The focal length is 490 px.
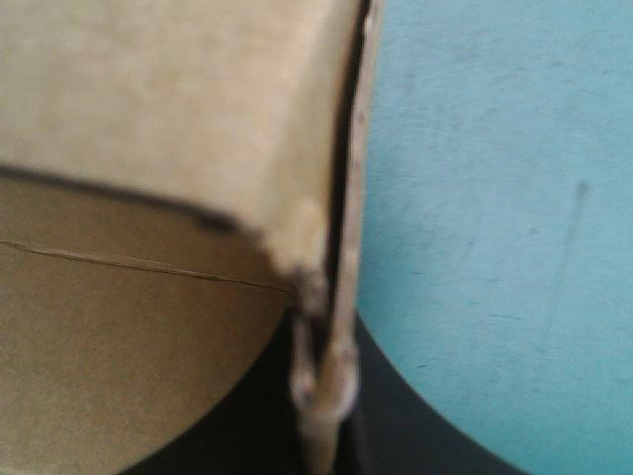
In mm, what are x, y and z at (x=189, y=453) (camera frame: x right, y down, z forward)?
(-16, 31, 63)

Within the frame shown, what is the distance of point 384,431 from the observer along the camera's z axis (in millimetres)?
70

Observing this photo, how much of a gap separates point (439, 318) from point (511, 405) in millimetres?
65

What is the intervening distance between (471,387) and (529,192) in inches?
4.77

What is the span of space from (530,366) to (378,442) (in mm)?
259

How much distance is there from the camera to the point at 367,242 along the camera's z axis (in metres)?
0.299

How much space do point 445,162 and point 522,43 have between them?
8.6cm

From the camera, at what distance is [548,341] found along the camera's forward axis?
0.290m

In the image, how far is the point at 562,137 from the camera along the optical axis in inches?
11.57

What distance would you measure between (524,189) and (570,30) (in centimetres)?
10.0

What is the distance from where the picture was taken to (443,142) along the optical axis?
0.978 feet

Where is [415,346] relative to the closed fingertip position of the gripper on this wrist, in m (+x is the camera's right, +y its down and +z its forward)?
(0.059, 0.047, 0.172)

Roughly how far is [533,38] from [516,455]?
248mm

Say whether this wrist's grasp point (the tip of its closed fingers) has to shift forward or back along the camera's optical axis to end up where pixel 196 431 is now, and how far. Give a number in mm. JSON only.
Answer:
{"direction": "back", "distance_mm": 49}

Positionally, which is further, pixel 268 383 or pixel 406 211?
pixel 406 211

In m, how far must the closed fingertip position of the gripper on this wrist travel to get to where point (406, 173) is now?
0.193

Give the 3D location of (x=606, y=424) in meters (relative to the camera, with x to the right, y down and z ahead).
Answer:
(0.169, 0.122, 0.286)

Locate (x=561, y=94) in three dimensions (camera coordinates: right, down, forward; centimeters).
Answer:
(14.7, -7.2, 29.5)

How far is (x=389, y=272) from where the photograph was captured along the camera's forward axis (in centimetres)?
29.8

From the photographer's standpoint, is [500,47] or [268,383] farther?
[500,47]

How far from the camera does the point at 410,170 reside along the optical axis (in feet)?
0.980

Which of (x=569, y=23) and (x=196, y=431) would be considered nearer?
(x=196, y=431)

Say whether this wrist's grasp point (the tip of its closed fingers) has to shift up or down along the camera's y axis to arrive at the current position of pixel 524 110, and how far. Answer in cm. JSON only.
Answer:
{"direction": "up", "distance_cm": 9.5}

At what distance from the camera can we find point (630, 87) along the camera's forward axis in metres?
0.293

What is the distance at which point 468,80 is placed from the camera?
0.299 metres
